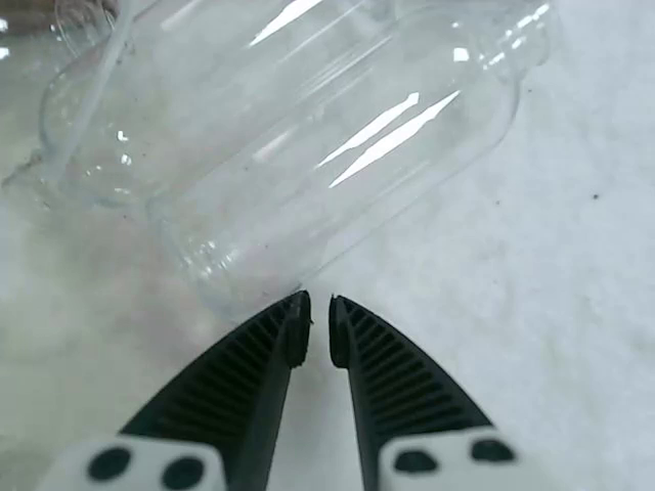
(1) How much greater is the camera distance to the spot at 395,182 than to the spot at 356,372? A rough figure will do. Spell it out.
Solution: forty-three millimetres
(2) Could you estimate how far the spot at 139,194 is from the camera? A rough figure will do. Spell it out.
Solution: one hundred fifty-one millimetres
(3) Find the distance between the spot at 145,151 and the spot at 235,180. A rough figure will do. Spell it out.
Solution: thirty-two millimetres
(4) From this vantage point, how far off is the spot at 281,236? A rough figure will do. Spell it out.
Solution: one hundred forty-eight millimetres
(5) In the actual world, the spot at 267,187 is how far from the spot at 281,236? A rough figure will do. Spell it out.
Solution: seventeen millimetres
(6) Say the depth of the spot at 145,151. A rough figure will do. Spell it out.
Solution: one hundred fifty-three millimetres
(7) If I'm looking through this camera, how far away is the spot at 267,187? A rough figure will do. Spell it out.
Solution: one hundred forty-nine millimetres
